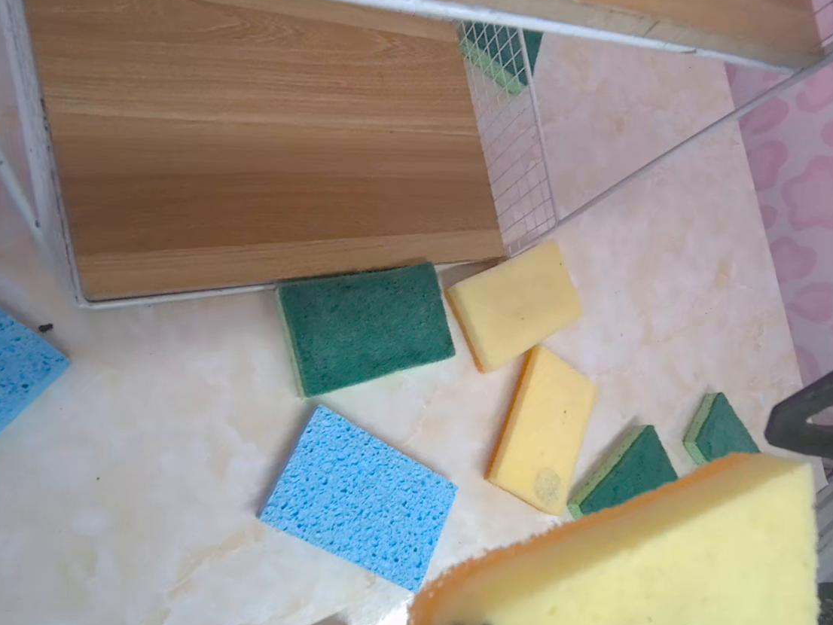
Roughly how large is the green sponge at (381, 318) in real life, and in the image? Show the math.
True size: about 11.1 cm
Opposite edges: (291, 342), (442, 303)
Apparent size = sqrt((442 - 291)^2 + (342 - 303)^2) = 156 px
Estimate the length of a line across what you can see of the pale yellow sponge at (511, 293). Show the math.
True size: about 6.8 cm
Opposite edges: (498, 265), (535, 344)
Apparent size = sqrt((535 - 498)^2 + (344 - 265)^2) = 87 px
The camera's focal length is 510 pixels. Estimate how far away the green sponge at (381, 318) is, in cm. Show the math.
Distance = focal length * true size / apparent size = 510 * 11.1 / 156 = 36.3 cm
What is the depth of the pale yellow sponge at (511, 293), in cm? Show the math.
Distance = focal length * true size / apparent size = 510 * 6.8 / 87 = 39.9 cm
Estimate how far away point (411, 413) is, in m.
0.38
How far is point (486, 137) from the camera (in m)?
0.45
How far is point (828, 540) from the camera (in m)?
0.65
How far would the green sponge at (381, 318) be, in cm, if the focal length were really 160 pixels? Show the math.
Distance = focal length * true size / apparent size = 160 * 11.1 / 156 = 11.4 cm
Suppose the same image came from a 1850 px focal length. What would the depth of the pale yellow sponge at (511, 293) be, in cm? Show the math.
Distance = focal length * true size / apparent size = 1850 * 6.8 / 87 = 144.6 cm
